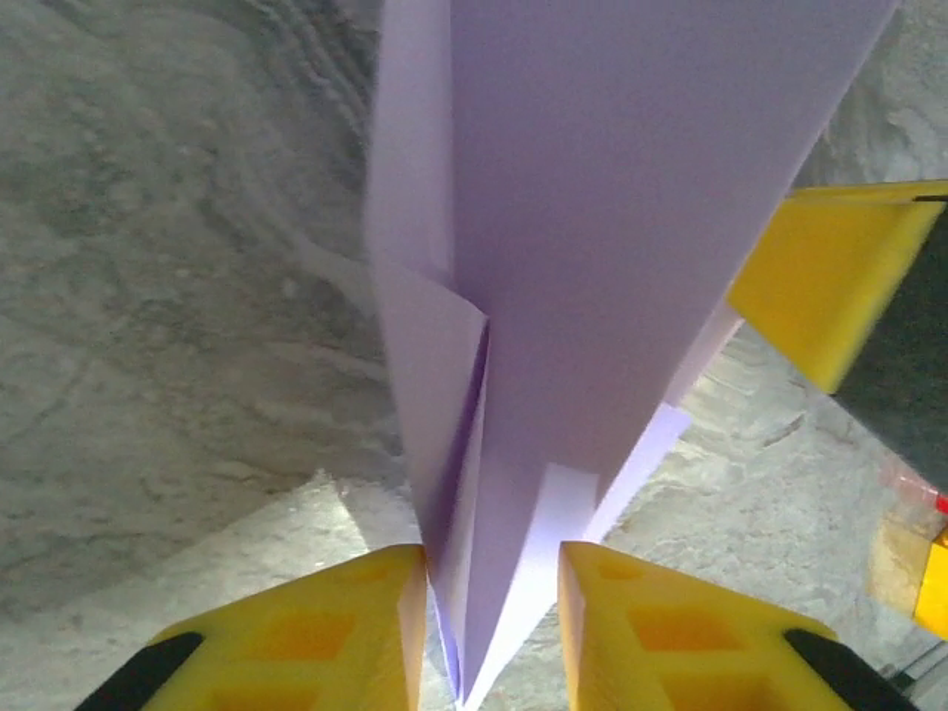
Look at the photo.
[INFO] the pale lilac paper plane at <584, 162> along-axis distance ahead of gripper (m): 0.028
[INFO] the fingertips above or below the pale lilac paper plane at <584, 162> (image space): below
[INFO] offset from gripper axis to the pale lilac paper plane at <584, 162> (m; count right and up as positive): [+0.015, +0.060]
